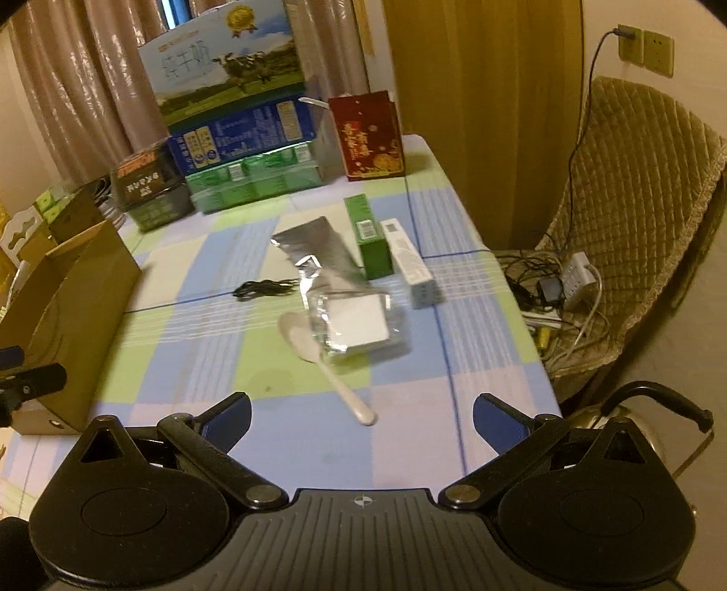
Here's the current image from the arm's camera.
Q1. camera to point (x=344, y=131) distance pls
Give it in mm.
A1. Approximately 512 mm

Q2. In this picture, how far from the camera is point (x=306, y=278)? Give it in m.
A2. Approximately 0.368 m

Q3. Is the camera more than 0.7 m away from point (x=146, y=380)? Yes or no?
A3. No

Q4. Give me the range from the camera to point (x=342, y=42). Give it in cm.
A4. Approximately 110.9 cm

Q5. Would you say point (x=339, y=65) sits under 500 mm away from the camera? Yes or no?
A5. No

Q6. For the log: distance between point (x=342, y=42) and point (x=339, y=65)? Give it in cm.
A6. Approximately 11.3 cm

